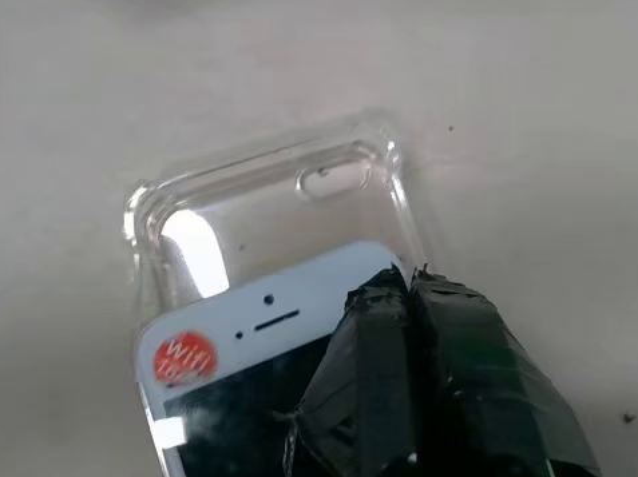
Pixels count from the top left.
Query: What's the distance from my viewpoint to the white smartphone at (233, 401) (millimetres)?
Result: 94mm, roughly.
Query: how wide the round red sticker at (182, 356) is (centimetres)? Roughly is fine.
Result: Something like 1cm.
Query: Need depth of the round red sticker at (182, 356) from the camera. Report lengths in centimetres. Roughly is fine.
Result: That's 10cm.
